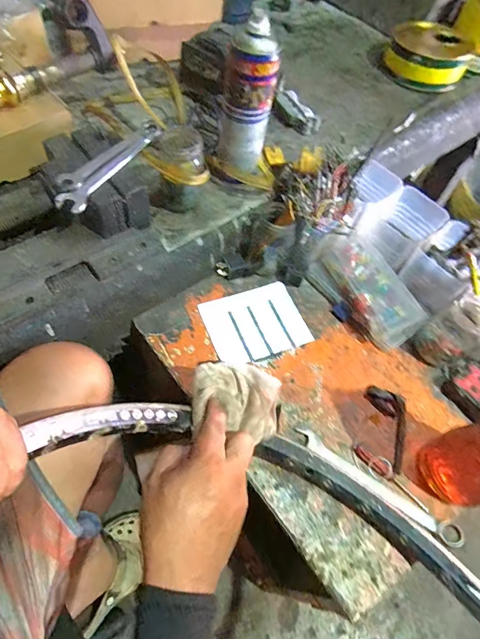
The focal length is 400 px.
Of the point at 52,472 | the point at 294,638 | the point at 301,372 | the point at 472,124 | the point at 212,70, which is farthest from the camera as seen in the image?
the point at 472,124

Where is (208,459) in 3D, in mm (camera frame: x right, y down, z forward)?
(-28, 122, 354)

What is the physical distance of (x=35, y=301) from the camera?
0.466m

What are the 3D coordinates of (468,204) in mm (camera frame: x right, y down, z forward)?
(691, -351, 1258)

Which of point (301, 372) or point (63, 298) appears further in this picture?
point (301, 372)

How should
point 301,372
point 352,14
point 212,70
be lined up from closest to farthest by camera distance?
point 301,372
point 212,70
point 352,14

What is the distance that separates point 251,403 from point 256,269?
264 millimetres

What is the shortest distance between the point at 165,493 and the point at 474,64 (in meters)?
1.010

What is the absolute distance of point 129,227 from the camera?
1.681 feet

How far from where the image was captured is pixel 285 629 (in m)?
0.801

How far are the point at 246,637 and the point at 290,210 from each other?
78.6 centimetres

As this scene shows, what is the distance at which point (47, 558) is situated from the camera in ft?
1.402

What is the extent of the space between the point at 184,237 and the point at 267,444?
0.299 meters

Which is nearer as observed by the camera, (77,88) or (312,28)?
(77,88)

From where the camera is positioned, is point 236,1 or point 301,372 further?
point 236,1

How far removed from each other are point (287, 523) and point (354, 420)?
6.07 inches

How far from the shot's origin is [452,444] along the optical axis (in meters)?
0.461

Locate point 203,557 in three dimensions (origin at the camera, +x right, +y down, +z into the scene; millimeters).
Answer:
(-30, 189, 325)

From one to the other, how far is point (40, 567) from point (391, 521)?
1.239ft

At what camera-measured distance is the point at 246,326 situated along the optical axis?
1.963 feet

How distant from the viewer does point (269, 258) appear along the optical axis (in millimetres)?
615

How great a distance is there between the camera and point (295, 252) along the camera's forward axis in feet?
2.002

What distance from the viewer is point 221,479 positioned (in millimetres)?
353
